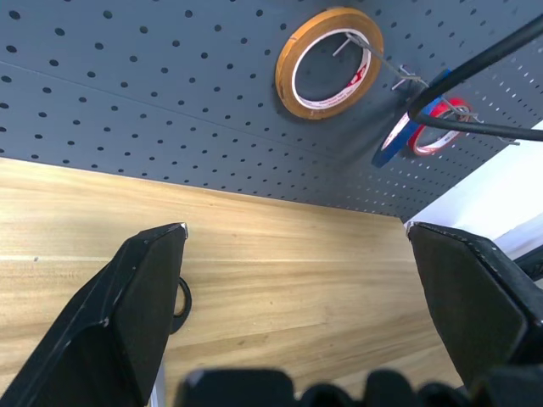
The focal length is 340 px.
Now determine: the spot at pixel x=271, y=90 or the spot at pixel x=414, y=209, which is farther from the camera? the spot at pixel x=414, y=209
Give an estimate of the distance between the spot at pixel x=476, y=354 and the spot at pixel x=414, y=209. 58.9 centimetres
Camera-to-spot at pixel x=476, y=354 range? 7.3 centimetres
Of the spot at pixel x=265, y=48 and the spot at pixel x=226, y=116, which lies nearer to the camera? the spot at pixel x=265, y=48
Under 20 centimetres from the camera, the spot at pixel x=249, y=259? no
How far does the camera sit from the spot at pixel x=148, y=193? 34.2 centimetres
